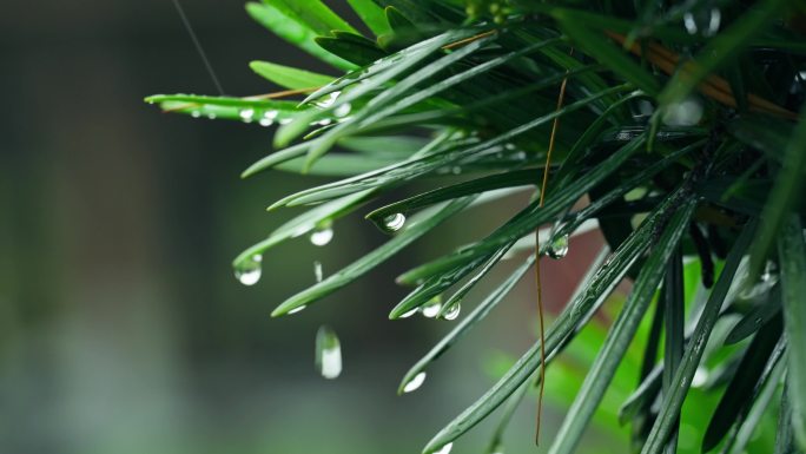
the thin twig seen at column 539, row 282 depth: 20.4cm.
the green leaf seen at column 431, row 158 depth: 21.3cm.
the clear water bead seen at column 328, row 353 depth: 23.2cm.
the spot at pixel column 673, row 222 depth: 20.1cm.
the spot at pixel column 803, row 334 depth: 16.3cm.
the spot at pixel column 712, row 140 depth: 20.4cm.
